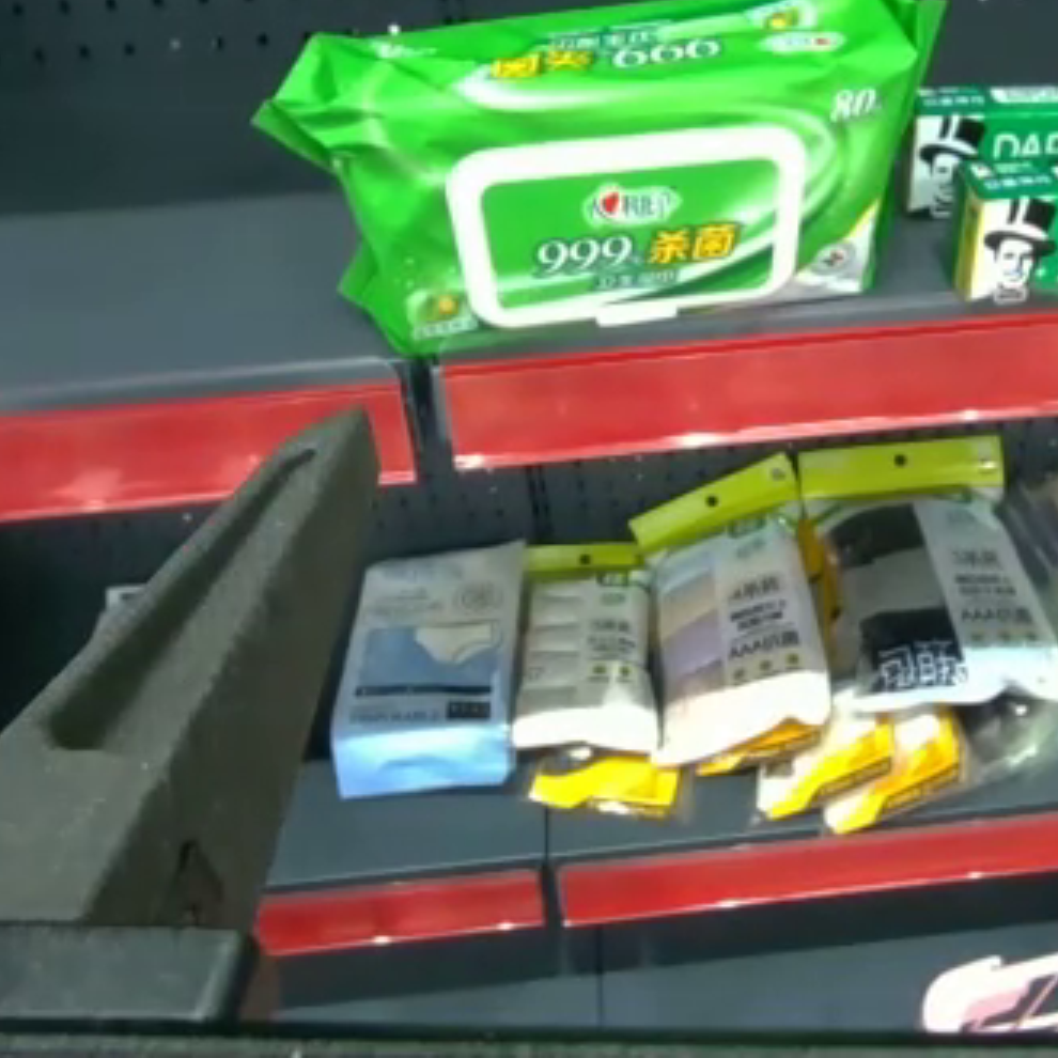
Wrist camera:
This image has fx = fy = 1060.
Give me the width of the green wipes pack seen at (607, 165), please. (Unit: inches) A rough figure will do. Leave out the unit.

4

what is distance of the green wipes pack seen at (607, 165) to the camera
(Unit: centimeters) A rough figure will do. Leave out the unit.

32

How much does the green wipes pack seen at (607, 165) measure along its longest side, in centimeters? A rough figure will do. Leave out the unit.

18

